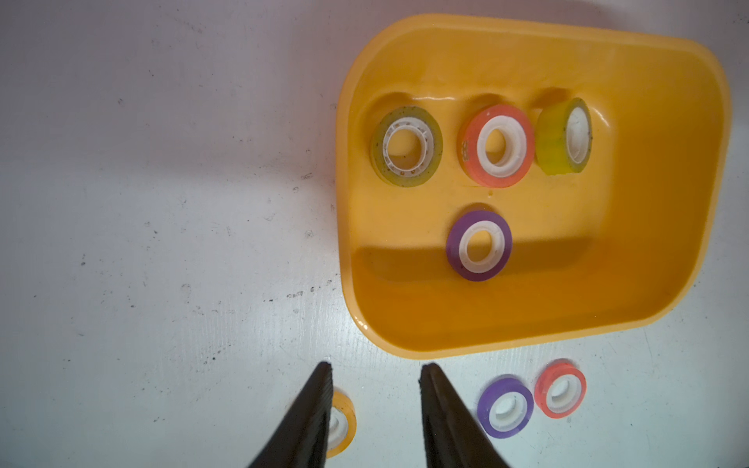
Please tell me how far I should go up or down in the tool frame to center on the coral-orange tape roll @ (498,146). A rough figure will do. You need 5 cm up.
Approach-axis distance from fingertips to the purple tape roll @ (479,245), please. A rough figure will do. It's 12 cm.
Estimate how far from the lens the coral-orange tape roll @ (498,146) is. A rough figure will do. Looks like 20 cm.
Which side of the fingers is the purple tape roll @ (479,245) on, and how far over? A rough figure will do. 9 cm to the right.
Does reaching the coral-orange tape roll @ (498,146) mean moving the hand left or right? I'd say right.
